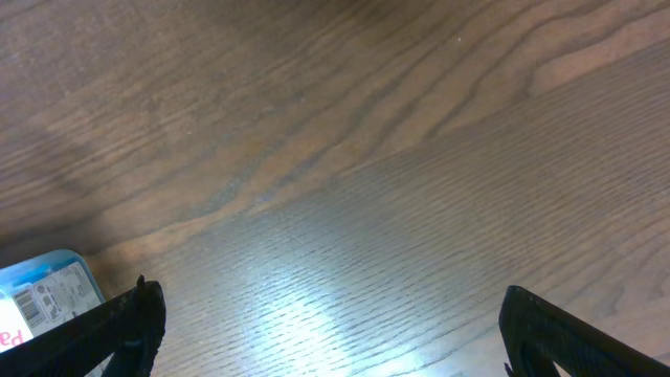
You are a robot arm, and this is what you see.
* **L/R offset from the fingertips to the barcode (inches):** left: 7
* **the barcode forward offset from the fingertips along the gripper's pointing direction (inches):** 3
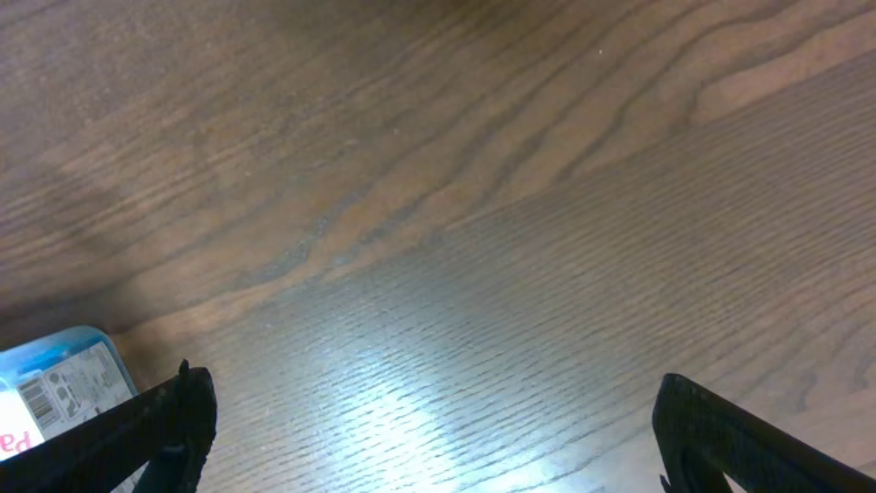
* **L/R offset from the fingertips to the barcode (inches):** left: 7
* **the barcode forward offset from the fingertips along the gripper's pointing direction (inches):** 3
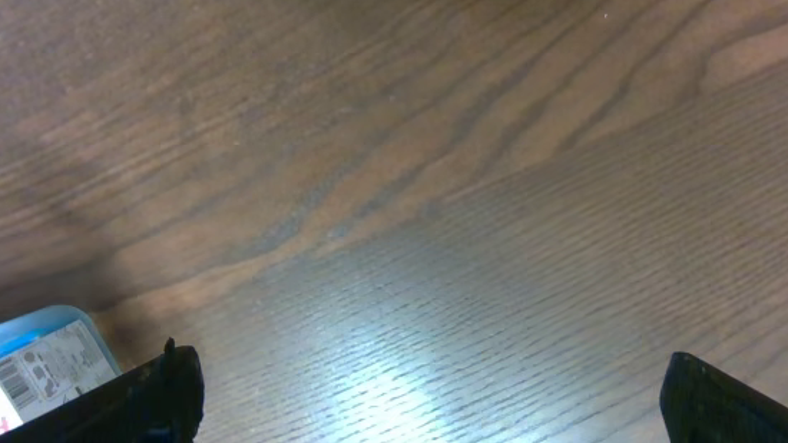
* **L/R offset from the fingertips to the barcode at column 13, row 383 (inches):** left: 7
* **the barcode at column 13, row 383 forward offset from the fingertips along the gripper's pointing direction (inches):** 3
